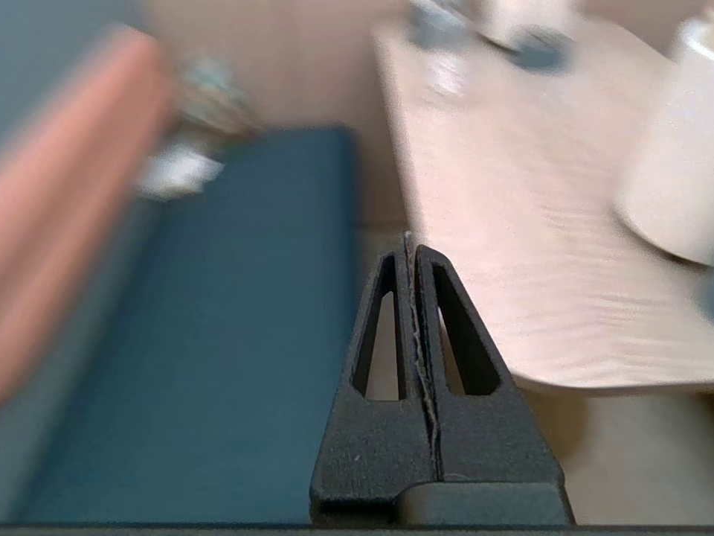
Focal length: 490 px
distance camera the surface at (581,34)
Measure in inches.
It's 47.3 in away.
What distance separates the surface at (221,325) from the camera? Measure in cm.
It's about 89.9 cm away.
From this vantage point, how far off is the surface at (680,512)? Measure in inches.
Estimated at 41.9 in.
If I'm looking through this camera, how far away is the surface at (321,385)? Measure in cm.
I'd estimate 80.4 cm.
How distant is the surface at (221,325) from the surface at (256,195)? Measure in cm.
Estimated: 41.3 cm.
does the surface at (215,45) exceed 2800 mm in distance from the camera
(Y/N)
N.
